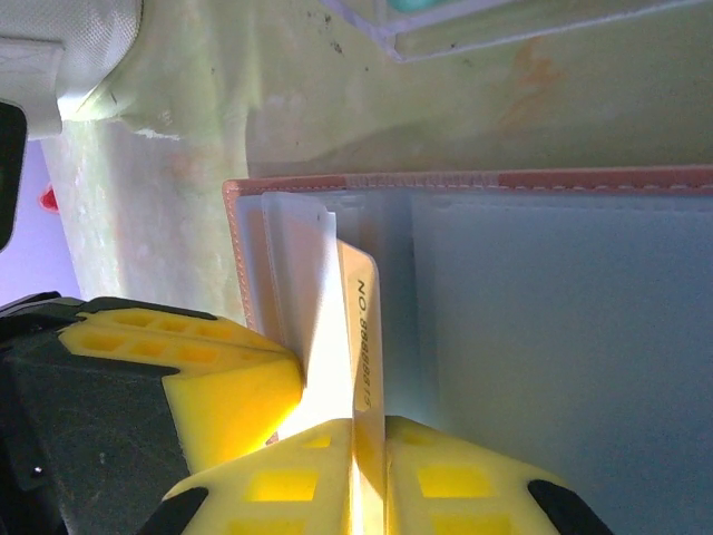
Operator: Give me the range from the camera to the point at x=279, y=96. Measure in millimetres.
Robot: 123 mm.
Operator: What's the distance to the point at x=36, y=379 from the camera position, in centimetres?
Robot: 9.6 cm.
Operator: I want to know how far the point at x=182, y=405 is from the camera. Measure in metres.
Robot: 0.102 m.
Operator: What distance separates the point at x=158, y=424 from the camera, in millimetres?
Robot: 102 mm.
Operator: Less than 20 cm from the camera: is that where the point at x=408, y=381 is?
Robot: Yes.
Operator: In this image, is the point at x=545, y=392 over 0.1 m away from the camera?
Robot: No.
